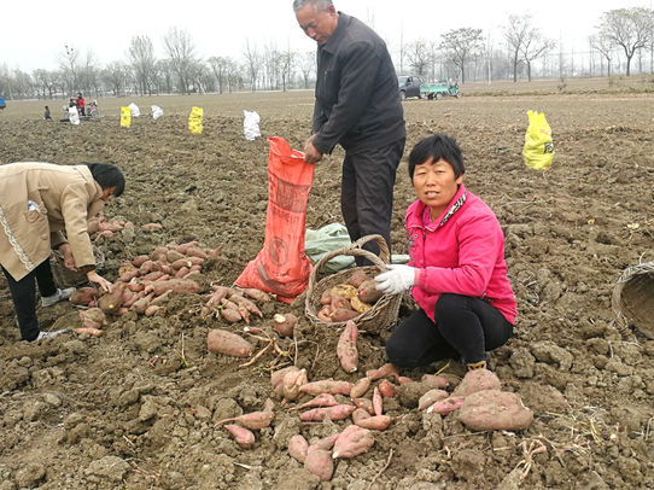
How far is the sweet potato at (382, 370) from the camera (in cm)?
238.9
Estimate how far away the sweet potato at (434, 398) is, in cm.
208.0
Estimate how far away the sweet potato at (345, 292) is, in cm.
290.0
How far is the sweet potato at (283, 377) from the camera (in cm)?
241.4
